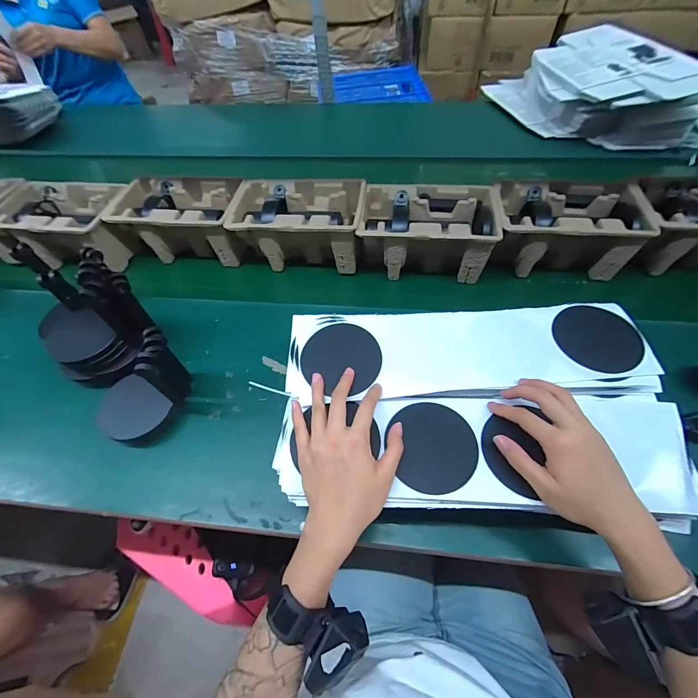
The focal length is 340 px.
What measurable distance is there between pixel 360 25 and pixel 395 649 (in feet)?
6.84

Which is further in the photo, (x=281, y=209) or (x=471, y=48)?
(x=471, y=48)

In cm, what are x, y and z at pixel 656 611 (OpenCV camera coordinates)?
(25.6, 21.9, 28.5)

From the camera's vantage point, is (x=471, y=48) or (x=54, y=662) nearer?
(x=54, y=662)

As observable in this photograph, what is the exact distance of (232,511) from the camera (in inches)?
16.20

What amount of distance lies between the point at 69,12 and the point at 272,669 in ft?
6.64

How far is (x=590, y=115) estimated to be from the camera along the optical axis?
0.83 meters

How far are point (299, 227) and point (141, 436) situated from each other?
381 millimetres

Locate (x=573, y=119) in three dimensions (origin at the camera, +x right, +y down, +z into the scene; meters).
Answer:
(0.568, -0.582, 0.865)

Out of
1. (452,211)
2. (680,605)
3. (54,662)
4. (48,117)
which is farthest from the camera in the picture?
(48,117)

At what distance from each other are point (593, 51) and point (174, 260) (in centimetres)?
123.8

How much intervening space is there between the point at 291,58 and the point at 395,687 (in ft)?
7.06

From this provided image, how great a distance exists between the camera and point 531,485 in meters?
0.32

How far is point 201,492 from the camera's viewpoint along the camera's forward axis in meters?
0.43

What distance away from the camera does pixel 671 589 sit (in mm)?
283

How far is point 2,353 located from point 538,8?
2.05 metres

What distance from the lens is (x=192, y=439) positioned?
464 mm

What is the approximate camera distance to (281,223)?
0.56 m

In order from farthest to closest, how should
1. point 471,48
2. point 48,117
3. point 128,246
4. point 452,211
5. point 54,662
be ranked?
point 471,48 > point 48,117 > point 54,662 > point 128,246 > point 452,211

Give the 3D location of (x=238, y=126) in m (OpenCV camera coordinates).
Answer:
(-0.524, -1.052, 1.615)

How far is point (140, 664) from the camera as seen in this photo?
0.88 metres

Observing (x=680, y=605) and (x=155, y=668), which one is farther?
(x=155, y=668)

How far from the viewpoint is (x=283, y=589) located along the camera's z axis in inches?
12.13
